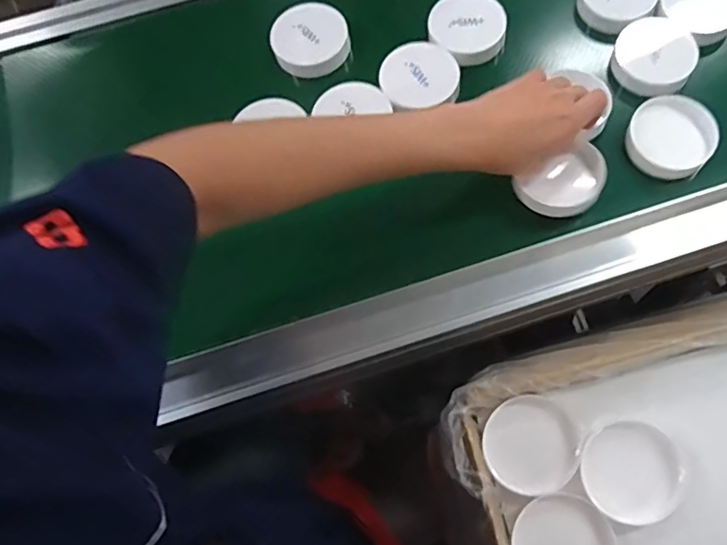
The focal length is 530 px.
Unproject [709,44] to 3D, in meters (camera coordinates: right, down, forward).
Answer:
(0.346, -0.226, 0.510)

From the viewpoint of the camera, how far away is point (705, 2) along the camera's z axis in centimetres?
50.6

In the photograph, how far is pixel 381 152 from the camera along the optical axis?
0.394 meters

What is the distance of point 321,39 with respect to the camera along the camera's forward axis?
0.569 m

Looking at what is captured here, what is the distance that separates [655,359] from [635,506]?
118 millimetres

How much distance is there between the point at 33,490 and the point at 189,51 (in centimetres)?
57.4

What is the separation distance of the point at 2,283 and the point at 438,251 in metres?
0.333

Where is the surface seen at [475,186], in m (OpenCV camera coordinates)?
(0.104, -0.077, 0.482)

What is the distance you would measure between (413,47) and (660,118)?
0.247 m

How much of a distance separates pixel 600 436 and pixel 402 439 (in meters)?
0.680

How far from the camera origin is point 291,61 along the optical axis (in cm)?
57.9

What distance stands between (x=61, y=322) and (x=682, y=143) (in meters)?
0.497

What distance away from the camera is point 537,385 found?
1.355 ft

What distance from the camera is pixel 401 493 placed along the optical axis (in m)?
1.040

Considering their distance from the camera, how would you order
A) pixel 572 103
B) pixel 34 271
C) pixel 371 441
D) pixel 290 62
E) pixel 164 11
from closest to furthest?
pixel 34 271 → pixel 572 103 → pixel 290 62 → pixel 164 11 → pixel 371 441

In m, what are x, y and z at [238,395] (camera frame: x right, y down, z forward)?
(-0.101, 0.105, 0.460)

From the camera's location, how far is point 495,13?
54.8 cm

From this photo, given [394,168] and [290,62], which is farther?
[290,62]

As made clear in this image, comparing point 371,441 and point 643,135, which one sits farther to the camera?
point 371,441

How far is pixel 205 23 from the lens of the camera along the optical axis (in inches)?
26.04

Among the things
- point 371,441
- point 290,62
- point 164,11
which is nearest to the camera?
point 290,62

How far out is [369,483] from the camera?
108.2 cm

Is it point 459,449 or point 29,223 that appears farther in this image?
point 459,449
